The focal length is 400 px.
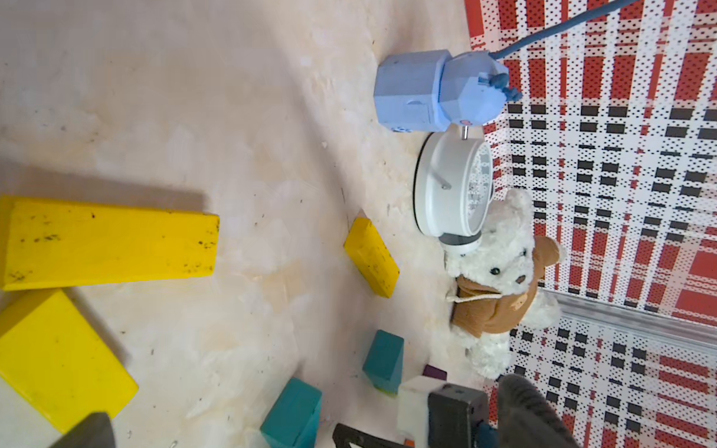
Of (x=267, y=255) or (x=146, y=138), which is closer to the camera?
(x=146, y=138)

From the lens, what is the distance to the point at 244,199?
22.7 centimetres

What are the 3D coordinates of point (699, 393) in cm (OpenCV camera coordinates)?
(62.8, 29.6, 85.2)

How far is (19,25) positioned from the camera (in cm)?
12.1

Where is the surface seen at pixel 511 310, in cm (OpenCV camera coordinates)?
(22.0, 11.9, 63.3)

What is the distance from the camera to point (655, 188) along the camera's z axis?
0.688m

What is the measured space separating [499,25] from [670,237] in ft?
1.513

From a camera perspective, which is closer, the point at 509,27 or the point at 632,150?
the point at 509,27

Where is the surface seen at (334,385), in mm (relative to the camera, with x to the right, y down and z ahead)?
(-23, 131, 351)

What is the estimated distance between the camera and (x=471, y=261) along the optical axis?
1.824 ft

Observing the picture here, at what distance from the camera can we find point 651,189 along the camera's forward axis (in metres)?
0.693

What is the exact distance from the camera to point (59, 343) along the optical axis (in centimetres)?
13.6

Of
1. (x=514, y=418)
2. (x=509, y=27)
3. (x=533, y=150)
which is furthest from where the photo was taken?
(x=533, y=150)

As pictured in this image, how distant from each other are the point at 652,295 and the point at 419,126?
77.2cm

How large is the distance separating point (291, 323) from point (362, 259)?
0.083 meters

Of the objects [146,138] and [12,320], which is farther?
[146,138]

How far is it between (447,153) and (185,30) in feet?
1.017

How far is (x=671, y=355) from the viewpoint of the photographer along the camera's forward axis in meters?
0.899

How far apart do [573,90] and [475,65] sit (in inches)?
15.13

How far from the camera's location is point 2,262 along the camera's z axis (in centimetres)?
11.8

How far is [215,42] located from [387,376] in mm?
309

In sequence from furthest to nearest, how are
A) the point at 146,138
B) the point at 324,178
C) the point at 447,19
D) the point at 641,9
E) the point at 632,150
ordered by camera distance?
the point at 632,150 > the point at 641,9 > the point at 447,19 > the point at 324,178 > the point at 146,138

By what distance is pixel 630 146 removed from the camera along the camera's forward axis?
0.649 metres
